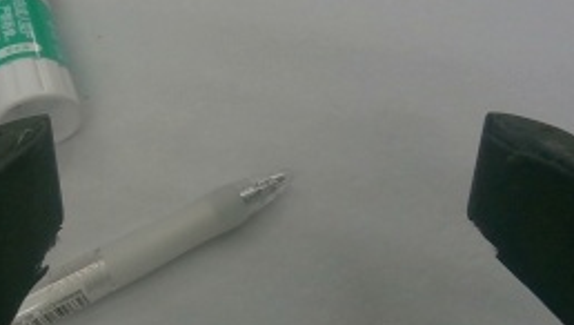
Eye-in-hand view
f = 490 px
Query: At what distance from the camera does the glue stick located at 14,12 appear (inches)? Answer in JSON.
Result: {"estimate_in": 5}
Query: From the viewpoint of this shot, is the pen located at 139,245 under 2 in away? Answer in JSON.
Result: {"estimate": false}
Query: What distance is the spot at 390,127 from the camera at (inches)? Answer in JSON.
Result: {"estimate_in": 6}
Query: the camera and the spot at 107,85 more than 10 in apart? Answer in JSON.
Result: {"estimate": false}
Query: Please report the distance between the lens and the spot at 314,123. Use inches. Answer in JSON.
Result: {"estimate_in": 6}
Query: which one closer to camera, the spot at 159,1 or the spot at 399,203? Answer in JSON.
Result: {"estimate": "spot at 399,203"}
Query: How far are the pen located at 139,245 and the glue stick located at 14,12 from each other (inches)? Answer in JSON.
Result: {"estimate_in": 3}
